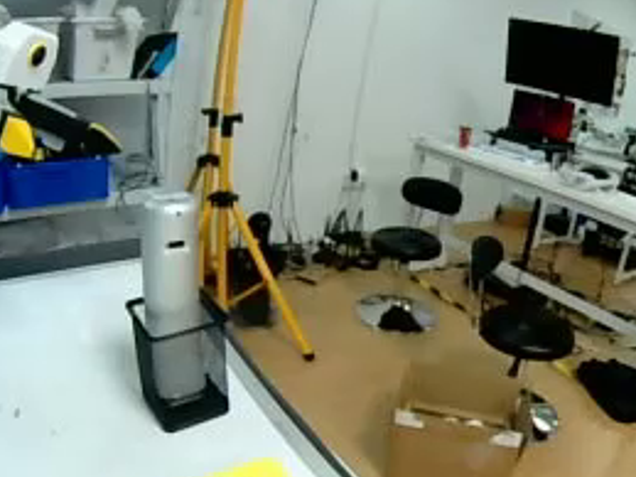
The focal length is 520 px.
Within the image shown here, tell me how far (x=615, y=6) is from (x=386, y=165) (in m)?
2.934

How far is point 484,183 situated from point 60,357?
3.618m

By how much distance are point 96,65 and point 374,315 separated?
1609mm

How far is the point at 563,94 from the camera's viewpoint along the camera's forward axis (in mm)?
2219

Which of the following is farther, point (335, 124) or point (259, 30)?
point (335, 124)

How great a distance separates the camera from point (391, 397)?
176.9cm

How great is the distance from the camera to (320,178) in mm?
3049

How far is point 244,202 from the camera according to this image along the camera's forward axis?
9.305 feet

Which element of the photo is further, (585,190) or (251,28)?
(251,28)

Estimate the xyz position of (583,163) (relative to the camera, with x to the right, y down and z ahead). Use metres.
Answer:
(1.218, -0.371, 2.177)

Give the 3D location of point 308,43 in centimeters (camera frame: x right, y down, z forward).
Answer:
(-10.6, -105.3, 271.4)

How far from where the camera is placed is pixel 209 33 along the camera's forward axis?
239.1cm

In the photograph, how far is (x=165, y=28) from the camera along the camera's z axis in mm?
2132

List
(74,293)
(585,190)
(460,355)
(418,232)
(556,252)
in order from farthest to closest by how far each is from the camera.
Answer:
1. (556,252)
2. (418,232)
3. (460,355)
4. (585,190)
5. (74,293)

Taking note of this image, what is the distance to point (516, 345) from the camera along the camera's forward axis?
142.2 centimetres

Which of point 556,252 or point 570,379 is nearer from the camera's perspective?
point 570,379

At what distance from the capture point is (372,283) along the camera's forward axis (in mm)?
2715

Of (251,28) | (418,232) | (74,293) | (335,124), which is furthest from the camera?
(335,124)

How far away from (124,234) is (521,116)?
202.0 cm

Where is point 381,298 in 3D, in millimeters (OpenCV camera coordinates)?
(308, 291, 2497)

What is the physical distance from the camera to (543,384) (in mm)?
1841

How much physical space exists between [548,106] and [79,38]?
83.47 inches

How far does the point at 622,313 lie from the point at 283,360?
1.977 m
